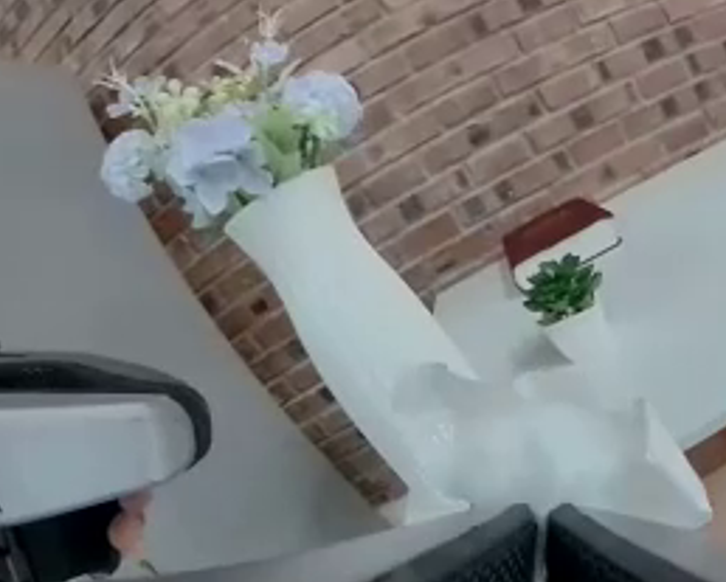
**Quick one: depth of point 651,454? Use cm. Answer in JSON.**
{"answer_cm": 8.9}

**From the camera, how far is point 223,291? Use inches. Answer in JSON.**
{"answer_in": 37.0}

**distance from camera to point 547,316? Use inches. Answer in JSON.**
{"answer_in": 12.9}

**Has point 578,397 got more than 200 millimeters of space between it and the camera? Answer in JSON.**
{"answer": false}

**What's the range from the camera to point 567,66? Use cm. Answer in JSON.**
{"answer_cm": 66.6}

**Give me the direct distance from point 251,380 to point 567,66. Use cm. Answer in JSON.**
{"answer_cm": 85.8}

